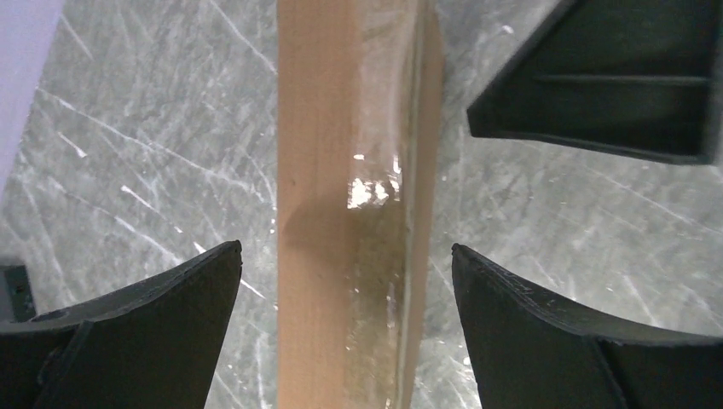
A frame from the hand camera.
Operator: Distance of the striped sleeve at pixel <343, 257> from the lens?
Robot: I can't tell, because I don't see any striped sleeve.
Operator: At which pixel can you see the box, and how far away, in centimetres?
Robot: <341, 214>, 15.5 cm
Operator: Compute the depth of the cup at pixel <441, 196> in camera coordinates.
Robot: This photo doesn't show any cup.
